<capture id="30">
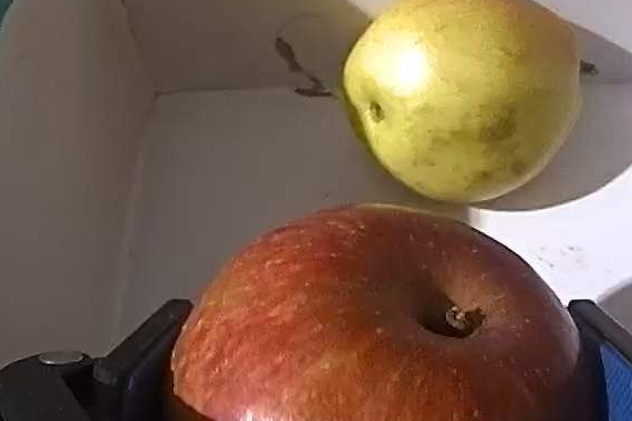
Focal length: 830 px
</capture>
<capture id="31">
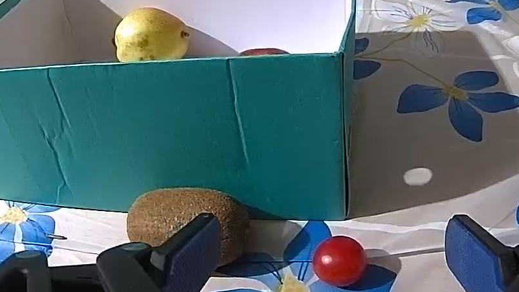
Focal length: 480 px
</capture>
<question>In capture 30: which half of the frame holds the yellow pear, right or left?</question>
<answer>Right.</answer>
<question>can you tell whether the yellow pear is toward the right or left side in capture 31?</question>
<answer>Left.</answer>
